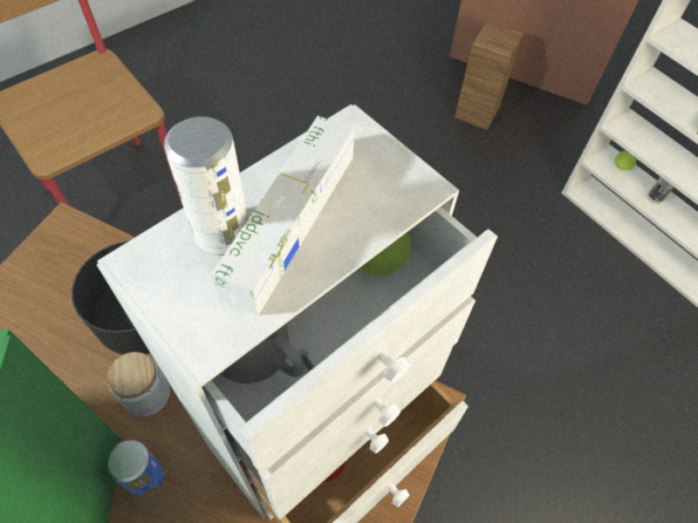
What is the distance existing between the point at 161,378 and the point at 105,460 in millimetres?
162

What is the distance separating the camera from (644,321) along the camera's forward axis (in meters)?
2.151

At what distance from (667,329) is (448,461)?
0.924 meters

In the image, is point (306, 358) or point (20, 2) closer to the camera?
point (306, 358)

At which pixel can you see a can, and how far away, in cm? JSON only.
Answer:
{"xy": [208, 181], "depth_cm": 48.6}

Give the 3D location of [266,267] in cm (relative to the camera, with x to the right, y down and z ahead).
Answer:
(-7.0, 0.5, 52.4)

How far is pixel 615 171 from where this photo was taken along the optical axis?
2.248 meters

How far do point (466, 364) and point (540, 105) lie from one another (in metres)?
1.302

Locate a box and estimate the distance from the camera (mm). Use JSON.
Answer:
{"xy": [283, 216], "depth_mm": 552}

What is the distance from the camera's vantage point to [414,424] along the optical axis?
1017mm

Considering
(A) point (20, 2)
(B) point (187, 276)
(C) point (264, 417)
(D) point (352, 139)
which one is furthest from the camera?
(A) point (20, 2)

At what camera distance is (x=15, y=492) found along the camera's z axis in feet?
2.408

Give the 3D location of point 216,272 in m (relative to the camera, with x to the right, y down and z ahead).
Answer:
(-0.112, 0.009, 0.520)

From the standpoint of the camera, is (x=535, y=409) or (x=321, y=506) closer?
(x=321, y=506)

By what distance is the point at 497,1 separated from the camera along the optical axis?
2.517 m

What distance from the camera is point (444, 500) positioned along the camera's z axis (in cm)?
181.6

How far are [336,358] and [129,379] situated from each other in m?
0.659

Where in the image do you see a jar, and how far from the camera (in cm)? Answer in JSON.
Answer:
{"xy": [138, 383], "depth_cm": 106.5}

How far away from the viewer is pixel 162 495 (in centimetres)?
107.5

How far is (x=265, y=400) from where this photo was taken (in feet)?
2.090
